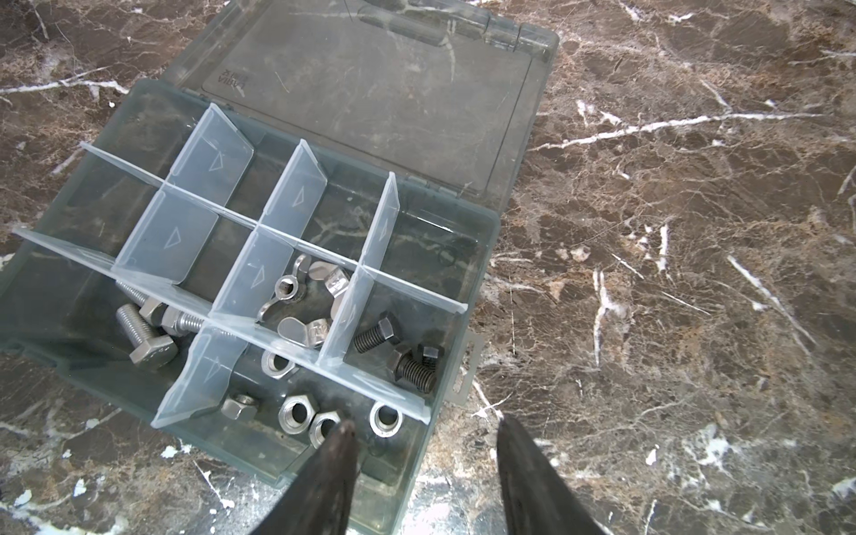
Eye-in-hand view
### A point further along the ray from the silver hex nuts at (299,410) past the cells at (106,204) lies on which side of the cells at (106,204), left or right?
left

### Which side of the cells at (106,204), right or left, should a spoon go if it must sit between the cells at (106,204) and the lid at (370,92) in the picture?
right

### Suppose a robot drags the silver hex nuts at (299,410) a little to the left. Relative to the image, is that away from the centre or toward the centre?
away from the centre

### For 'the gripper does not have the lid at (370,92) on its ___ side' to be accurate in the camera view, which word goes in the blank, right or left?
right

